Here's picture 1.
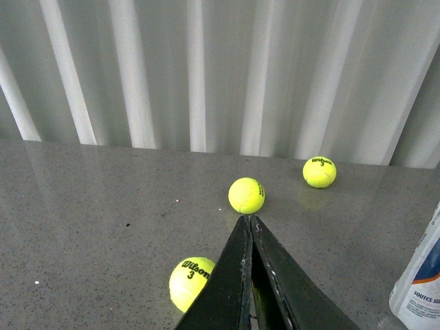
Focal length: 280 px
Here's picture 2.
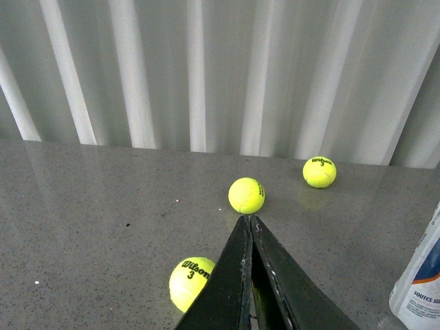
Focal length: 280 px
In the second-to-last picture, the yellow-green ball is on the right.
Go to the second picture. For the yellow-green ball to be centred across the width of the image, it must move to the left.
